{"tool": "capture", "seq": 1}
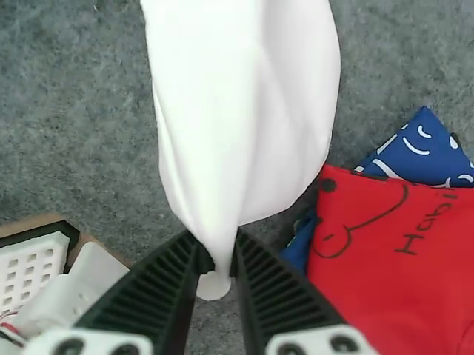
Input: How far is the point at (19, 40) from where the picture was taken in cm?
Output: 18.9 cm.
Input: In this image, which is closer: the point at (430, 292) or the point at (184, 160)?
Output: The point at (184, 160).
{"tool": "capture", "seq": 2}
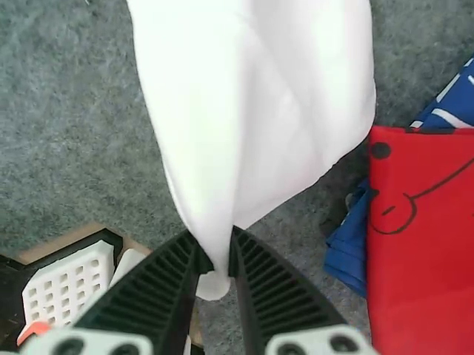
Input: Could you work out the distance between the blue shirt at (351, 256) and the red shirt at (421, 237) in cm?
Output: 3.9 cm.
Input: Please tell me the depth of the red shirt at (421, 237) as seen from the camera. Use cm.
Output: 18.7 cm.
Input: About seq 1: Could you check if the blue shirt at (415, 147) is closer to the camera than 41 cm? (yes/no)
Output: Yes.
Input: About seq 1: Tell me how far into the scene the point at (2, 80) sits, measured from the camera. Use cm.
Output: 19.3 cm.
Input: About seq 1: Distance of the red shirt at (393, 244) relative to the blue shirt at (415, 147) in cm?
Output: 6.9 cm.
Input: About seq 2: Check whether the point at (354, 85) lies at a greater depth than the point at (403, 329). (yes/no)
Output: No.
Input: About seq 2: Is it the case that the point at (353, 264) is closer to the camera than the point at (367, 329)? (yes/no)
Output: Yes.
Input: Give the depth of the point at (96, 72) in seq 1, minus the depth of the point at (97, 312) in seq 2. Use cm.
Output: 11.9 cm.
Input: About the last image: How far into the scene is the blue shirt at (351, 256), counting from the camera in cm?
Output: 19.5 cm.
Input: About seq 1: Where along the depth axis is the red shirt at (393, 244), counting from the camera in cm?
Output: 23.2 cm.
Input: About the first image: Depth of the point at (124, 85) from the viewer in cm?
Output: 20.7 cm.
